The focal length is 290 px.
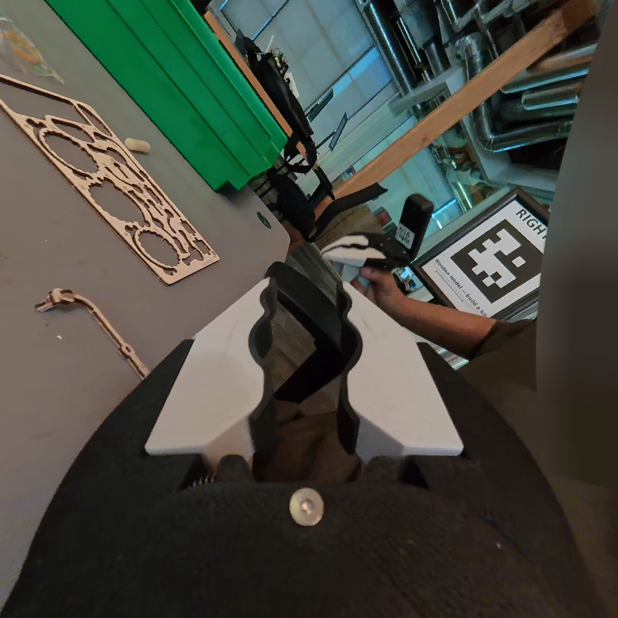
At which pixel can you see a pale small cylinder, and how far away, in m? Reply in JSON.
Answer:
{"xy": [137, 145], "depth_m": 0.272}

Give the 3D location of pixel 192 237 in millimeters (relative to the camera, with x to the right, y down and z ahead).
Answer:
(-108, -66, 269)

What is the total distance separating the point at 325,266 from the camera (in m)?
4.33

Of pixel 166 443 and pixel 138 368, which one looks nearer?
pixel 166 443

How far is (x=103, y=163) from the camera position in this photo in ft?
0.73

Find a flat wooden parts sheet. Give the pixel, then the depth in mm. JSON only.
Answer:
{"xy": [93, 173], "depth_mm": 213}

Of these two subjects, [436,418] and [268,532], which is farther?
[436,418]

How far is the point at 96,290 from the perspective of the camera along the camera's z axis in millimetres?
163

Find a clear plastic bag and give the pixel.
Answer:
(3, 39)

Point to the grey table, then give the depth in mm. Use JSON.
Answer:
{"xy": [41, 394], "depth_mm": 116}

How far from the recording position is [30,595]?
0.144ft

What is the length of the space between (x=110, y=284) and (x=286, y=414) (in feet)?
0.54

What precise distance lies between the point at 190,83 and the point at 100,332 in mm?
308

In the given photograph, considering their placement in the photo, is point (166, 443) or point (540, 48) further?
point (540, 48)

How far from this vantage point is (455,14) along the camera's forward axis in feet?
10.67

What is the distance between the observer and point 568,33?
80.92 inches

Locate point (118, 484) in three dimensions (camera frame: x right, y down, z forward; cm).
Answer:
(-3.7, 3.4, 5.7)

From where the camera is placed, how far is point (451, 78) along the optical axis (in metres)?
3.32

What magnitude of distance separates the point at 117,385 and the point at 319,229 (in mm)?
2247

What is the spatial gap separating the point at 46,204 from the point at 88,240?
0.03m

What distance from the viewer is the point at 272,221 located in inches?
20.97
